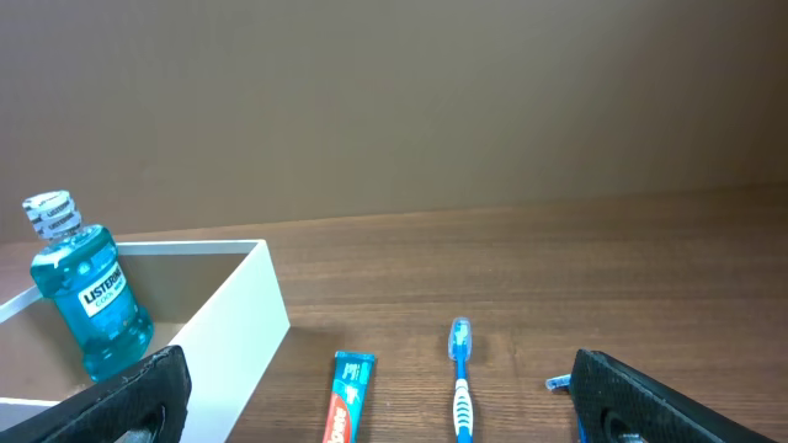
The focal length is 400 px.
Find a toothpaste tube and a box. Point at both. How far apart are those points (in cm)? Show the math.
Toothpaste tube: at (353, 363), depth ≈ 33.6 cm
Box: at (203, 283), depth ≈ 38.6 cm
Gap across the image ≈ 16.2 cm
Depth gap = 38.6 − 33.6 = 5.0 cm
Total distance = √(gap across the image² + depth gap²) = √(16.2² + 5.0²) = 17.0 cm
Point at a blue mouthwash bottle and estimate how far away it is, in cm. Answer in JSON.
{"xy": [75, 268], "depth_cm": 31.7}
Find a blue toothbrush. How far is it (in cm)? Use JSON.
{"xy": [461, 343], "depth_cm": 33.2}
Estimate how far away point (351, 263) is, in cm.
50.7
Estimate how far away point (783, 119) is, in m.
0.528
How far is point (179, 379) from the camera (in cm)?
9.0
